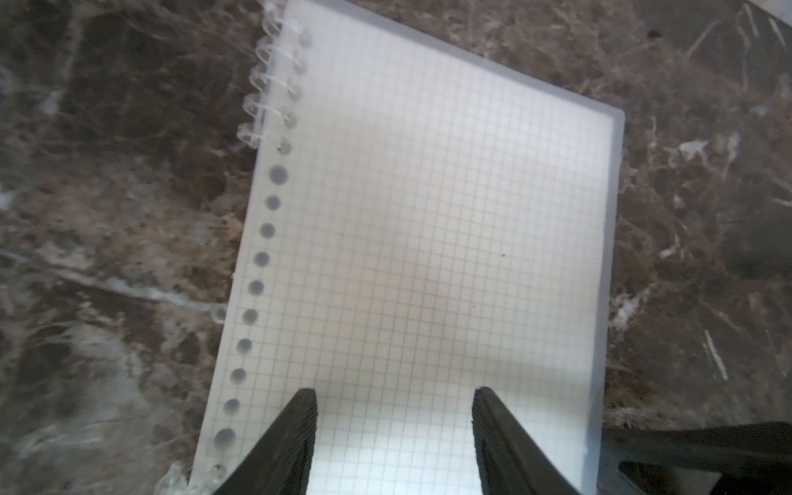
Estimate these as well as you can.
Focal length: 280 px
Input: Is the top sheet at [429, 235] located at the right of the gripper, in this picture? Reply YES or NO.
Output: YES
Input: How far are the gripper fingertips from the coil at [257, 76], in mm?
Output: 124
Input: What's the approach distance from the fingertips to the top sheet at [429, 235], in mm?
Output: 42
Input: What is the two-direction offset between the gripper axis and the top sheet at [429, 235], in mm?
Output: 15 right and 40 up
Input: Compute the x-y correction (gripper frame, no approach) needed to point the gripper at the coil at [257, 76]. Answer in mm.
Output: 52 left and 94 up
